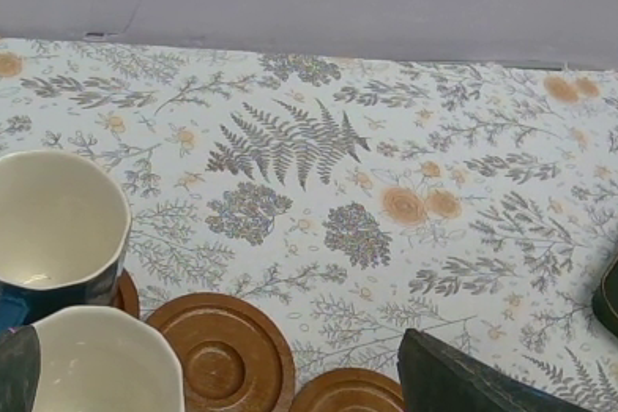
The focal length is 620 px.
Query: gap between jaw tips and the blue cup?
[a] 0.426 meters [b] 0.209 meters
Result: b
